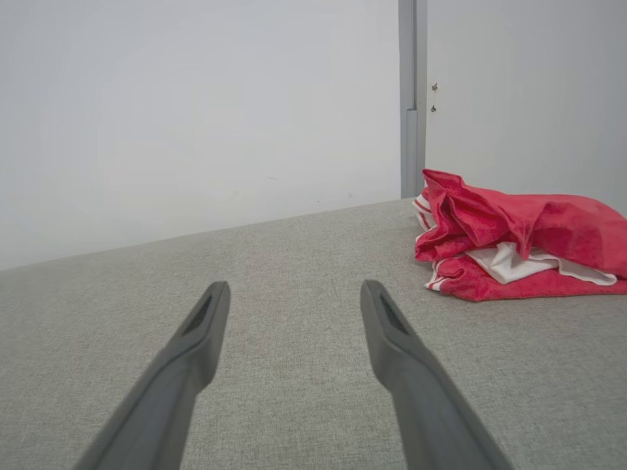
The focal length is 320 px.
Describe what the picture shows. A gripper's two dark fingers reach over a grey textured surface, with a crumpled red and white cloth at the right and pale panels behind.
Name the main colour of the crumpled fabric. Red
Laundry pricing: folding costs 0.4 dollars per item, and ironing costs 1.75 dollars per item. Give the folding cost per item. 0.4 dollars
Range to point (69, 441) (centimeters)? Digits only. 20.8
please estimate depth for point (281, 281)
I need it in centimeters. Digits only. 32.8
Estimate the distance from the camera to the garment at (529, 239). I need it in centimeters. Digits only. 26.4
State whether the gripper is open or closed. The gripper is open.
